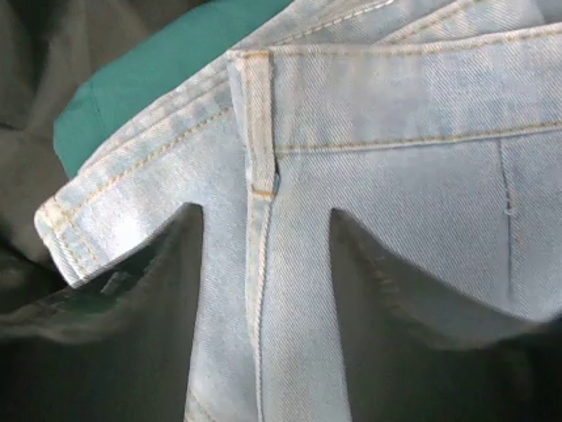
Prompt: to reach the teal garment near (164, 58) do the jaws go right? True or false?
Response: false

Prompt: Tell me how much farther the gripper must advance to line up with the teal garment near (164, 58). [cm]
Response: Approximately 10.5 cm.

